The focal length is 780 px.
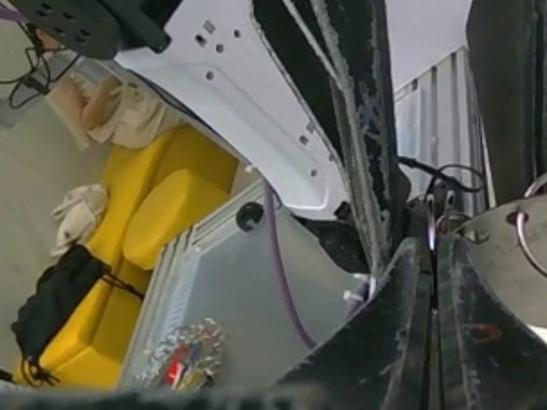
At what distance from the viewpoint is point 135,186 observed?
9.850ft

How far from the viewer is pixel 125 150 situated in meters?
3.36

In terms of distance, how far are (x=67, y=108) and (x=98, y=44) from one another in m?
2.91

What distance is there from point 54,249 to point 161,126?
0.60 metres

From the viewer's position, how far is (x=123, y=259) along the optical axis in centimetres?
275.9

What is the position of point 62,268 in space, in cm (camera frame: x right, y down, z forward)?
(-68.4, 20.8, 282.8)

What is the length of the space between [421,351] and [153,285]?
108.7 centimetres

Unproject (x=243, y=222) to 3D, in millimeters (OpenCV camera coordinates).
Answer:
(-34, 21, 1046)

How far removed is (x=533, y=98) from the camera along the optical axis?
145mm

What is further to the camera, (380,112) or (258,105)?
(258,105)

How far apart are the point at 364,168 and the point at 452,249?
2.8 cm

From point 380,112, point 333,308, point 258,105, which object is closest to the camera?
point 380,112

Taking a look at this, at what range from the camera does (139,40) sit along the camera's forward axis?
0.49m

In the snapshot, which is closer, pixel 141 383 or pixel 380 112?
pixel 380 112

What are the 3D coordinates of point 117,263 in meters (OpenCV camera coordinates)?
(-0.493, 0.188, 2.747)

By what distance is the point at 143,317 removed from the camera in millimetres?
1124

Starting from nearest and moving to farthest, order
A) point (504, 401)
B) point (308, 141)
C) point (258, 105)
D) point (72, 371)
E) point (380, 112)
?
point (504, 401) → point (380, 112) → point (258, 105) → point (308, 141) → point (72, 371)

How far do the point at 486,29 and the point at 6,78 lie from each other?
3.020 ft

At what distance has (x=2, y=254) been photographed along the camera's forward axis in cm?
297.5

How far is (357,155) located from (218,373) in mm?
756

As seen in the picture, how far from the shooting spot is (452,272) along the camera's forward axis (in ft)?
0.38

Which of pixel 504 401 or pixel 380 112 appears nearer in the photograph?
pixel 504 401

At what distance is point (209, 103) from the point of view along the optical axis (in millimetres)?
551
